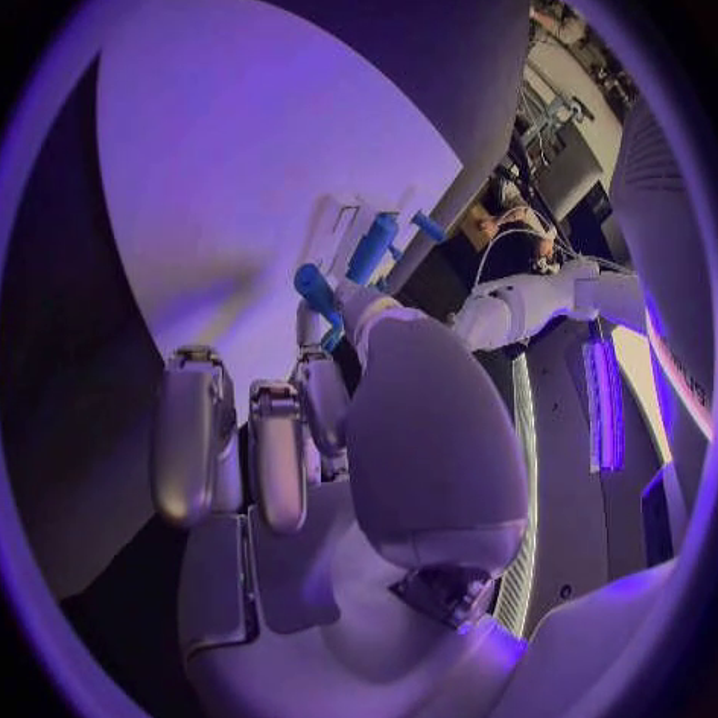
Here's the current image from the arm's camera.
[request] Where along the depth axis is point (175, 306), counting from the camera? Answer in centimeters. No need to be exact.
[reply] 8cm.
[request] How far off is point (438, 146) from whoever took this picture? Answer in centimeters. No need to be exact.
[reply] 16cm.
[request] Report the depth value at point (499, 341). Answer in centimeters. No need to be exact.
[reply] 35cm.
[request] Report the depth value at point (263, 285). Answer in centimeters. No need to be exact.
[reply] 13cm.
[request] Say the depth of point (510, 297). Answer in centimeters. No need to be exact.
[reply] 34cm.
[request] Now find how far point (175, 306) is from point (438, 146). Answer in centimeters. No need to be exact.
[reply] 25cm.
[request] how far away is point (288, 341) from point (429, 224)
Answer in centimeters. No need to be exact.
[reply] 22cm.
